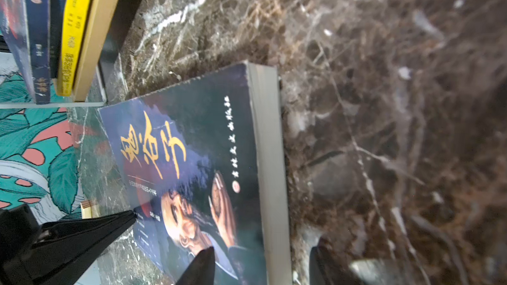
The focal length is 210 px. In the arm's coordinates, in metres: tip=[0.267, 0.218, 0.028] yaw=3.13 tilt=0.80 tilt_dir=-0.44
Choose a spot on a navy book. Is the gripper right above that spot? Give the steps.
Navy book: at (201, 164)
Going straight down, the gripper lands at: (266, 253)
Offset right in the picture ≈ -0.050 m
Offset up in the picture ≈ 0.029 m
Picture right, in the arm's axes = (cos(yaw), sin(yaw)) = (cos(3.13), sin(3.13)) = (-1.000, 0.012)
Picture up, in the arm's axes = (-sin(yaw), cos(yaw)) = (-0.012, -1.000)
Move = offset right × picture right + offset up × picture up = -0.050 × (-1.000, 0.012) + 0.029 × (-0.012, -1.000) = (0.050, -0.030) m
Target = tip + move = (0.267, 0.218) + (0.050, -0.030) = (0.317, 0.188) m
Distance to move = √(0.050² + (-0.030)²) = 0.058 m
Lined up (within 0.02 m)? 0.058 ≥ 0.02, so no
